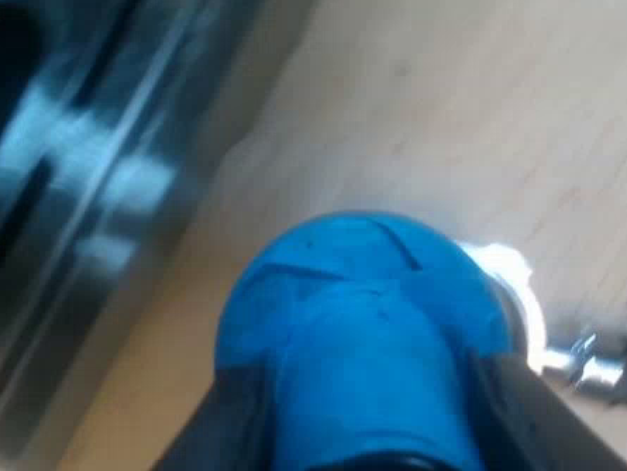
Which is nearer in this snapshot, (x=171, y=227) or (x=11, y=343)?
(x=11, y=343)

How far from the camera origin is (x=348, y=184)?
0.279 m

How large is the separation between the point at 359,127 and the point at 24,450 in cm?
14.0

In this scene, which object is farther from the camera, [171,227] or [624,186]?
[624,186]

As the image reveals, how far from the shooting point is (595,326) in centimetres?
28.4

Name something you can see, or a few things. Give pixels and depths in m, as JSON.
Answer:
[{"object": "blue tamper", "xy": [357, 325], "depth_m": 0.113}]

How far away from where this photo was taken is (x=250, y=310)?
13.1cm

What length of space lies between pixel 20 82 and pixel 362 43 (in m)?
0.113

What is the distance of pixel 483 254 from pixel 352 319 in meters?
0.172

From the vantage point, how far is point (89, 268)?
0.220 metres

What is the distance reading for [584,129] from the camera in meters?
0.288

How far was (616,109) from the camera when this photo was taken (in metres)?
0.290

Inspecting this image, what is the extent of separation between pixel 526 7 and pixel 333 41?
67mm

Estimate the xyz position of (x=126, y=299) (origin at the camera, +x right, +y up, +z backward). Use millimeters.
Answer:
(-52, -18, -238)

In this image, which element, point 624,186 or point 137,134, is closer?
point 137,134

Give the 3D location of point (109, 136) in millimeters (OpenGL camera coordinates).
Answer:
(-52, 26, -221)

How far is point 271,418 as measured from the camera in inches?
4.18

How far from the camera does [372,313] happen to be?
0.380 ft
